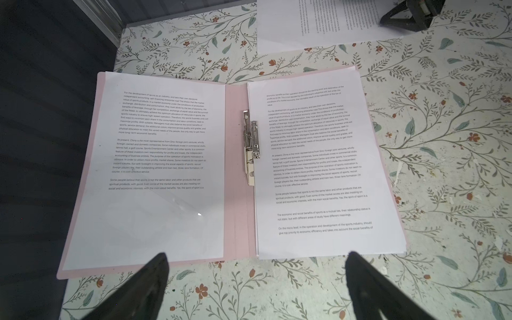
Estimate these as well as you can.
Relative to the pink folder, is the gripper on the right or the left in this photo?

Right

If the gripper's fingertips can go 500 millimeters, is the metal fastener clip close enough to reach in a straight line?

Yes

